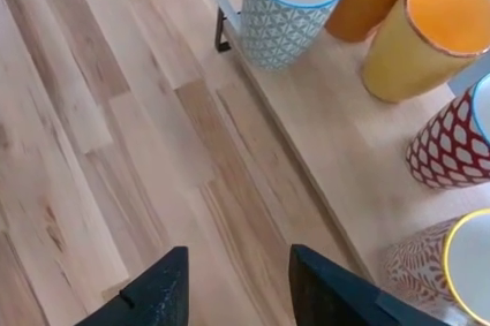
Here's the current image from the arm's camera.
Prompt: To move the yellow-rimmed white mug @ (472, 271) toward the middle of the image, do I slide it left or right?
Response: Left

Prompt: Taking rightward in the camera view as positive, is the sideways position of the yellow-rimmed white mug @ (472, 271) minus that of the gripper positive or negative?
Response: Positive

